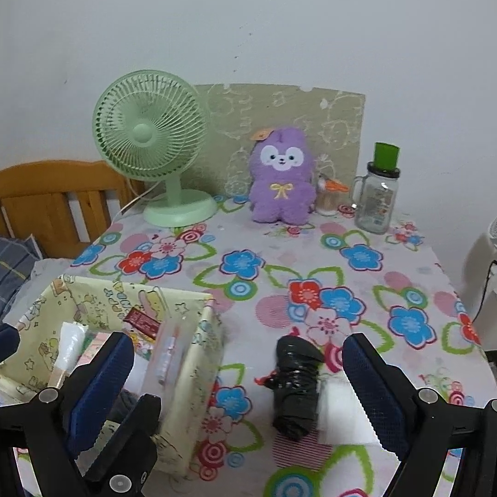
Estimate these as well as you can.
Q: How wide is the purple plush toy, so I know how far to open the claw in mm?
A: The purple plush toy: about 126 mm.
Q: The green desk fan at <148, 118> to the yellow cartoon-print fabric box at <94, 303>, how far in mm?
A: Just about 316 mm.
